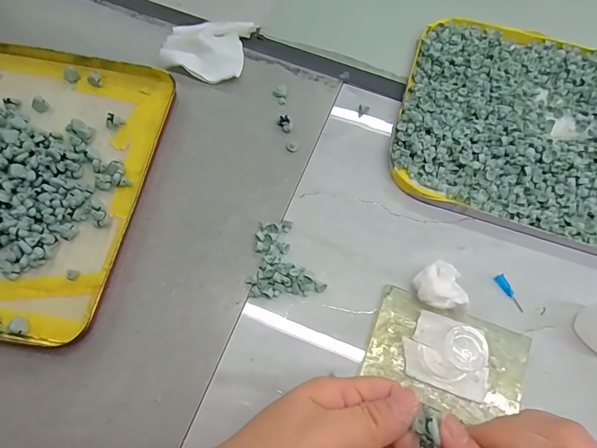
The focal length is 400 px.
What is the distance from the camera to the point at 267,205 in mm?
323

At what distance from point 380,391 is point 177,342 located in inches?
5.81

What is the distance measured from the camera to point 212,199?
324mm

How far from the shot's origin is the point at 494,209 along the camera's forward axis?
1.040 feet

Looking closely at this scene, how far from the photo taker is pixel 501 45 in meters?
0.380

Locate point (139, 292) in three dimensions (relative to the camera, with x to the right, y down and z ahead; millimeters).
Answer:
(-116, 50, 294)

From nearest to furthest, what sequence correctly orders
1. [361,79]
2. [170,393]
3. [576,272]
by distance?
[170,393] < [576,272] < [361,79]

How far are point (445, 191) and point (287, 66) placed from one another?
186 mm

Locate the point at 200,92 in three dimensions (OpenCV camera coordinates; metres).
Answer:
(-0.087, -0.117, 0.358)

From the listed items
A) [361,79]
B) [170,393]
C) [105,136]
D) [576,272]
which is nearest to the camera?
[170,393]

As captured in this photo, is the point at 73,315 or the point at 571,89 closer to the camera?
the point at 73,315

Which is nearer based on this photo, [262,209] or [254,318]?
[254,318]

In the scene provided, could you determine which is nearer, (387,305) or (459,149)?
(387,305)

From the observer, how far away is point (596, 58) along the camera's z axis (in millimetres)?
373

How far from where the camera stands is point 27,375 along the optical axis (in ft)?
0.889

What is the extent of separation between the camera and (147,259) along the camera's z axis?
0.303 metres

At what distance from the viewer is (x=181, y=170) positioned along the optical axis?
332 millimetres

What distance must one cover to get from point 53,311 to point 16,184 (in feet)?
0.333

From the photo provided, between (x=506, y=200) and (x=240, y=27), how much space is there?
287 millimetres

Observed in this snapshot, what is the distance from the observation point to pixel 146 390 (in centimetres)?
26.8

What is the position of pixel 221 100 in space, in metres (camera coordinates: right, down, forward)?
(-0.069, -0.110, 0.357)

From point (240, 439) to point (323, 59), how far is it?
0.328 meters

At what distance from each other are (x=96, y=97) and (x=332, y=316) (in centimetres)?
27.7
